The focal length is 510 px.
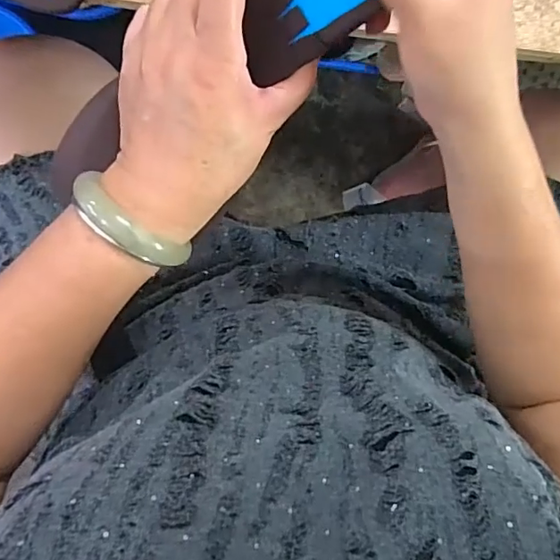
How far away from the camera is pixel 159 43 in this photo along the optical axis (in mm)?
234

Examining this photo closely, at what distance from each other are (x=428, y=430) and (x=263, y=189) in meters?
0.831

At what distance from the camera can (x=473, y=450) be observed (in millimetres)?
224

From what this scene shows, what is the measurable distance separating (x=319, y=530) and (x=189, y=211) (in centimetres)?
15.4

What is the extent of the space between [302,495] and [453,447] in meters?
0.069

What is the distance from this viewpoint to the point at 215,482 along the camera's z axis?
0.231m

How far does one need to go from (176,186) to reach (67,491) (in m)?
0.135

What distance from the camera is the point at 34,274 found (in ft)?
0.901

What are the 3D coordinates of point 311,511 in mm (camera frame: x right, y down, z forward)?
(15, 95, 228)

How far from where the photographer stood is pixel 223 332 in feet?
1.117

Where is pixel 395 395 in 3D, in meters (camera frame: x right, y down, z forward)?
(0.062, 0.057, 0.269)

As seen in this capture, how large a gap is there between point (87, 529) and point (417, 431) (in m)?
0.138

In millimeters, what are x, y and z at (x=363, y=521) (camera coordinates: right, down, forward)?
(34, 92, 210)

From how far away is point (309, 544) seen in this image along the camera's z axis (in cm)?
21.5

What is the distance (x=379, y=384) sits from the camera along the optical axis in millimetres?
283

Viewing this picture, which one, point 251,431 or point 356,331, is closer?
point 251,431

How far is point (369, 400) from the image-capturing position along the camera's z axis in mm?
267

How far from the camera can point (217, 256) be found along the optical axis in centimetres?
48.3

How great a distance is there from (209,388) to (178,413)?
2.3 cm
